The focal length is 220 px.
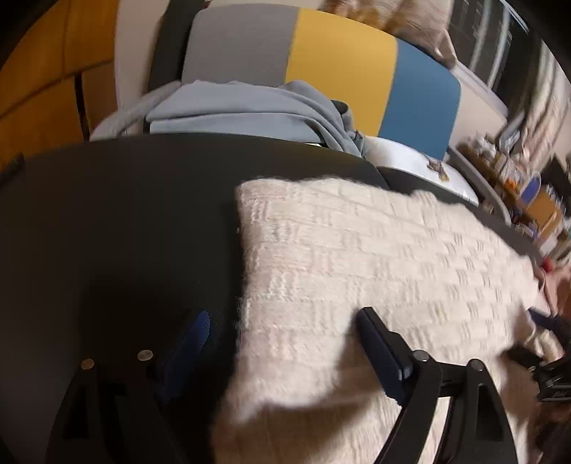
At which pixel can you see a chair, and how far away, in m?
[340, 69], 0.601 m

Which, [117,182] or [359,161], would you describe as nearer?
[117,182]

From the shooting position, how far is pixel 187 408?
7.8 centimetres

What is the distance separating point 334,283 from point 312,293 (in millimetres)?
15

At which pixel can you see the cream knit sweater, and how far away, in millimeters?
(376,256), 137 millimeters

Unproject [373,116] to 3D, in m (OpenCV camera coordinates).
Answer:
(0.325, -0.435, 0.701)

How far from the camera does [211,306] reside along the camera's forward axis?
0.400 feet

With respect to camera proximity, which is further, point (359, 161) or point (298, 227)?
point (359, 161)

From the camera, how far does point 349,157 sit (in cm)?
30.3

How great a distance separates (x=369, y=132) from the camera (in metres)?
0.738

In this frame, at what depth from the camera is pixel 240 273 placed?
0.142 metres

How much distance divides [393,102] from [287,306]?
875mm

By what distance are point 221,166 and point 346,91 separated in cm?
66.6

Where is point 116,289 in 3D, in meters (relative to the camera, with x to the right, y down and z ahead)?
(-0.113, 0.036, 0.112)

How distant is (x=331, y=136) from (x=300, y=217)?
1.606ft

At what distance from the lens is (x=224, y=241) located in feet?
0.517

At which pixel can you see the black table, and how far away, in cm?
(105, 220), 14.8 cm

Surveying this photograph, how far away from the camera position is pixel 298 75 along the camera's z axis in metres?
0.618

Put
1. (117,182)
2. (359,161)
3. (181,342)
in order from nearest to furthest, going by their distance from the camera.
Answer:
(181,342)
(117,182)
(359,161)

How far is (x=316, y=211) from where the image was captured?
0.476ft

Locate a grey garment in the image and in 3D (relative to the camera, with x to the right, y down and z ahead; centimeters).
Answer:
[242,112], at (-10.4, -29.6, 48.3)
